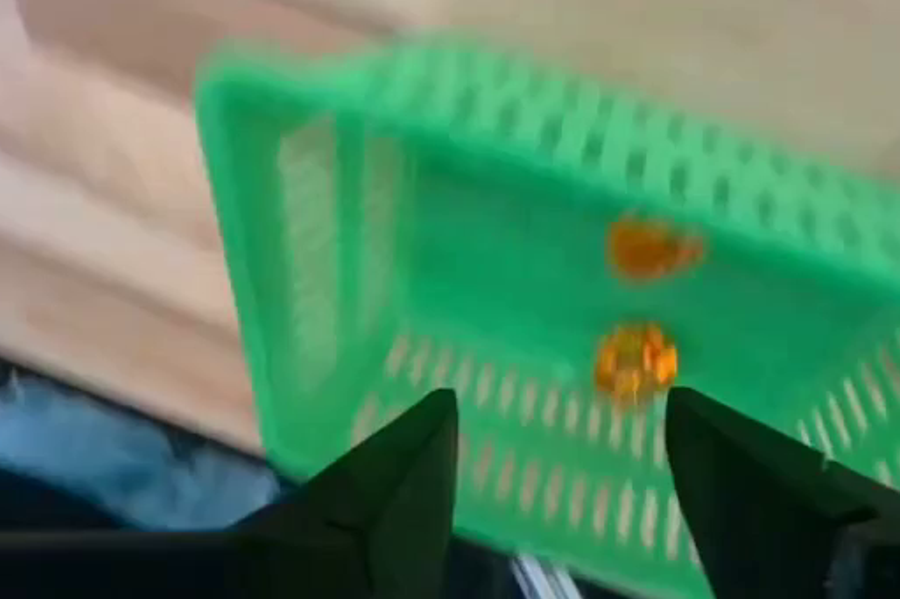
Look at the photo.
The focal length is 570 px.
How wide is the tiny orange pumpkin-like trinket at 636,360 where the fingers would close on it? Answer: Around 2.3 centimetres.
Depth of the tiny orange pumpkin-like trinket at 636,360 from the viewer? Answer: Around 16.0 centimetres.
